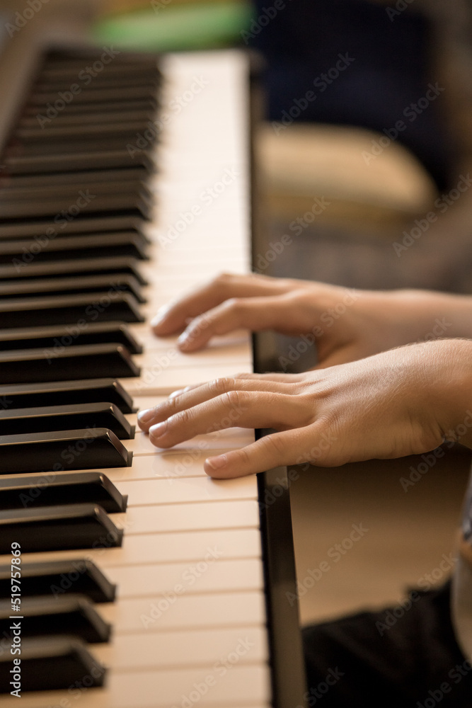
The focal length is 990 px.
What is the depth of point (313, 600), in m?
0.778
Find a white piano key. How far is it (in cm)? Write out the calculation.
Position in the image: (163, 547)
Edge pixels: (0, 558), (259, 541)
Size in the image = √((259 - 0)² + (558 - 541)²) = 260 px
Actual size ≈ 12.0 cm
Distance from the camera = focal length × actual size / size in the image = 990 × 12.0 / 260 = 45.7 cm
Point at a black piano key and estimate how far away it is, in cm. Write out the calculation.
Position in the image: (70, 146)
Edge pixels: (5, 150), (152, 140)
Size in the image = √((152 - 5)² + (150 - 140)²) = 147 px
Actual size ≈ 10.4 cm
Distance from the camera = focal length × actual size / size in the image = 990 × 10.4 / 147 = 70.0 cm
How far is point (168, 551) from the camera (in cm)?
45.9
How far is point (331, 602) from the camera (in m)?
0.782
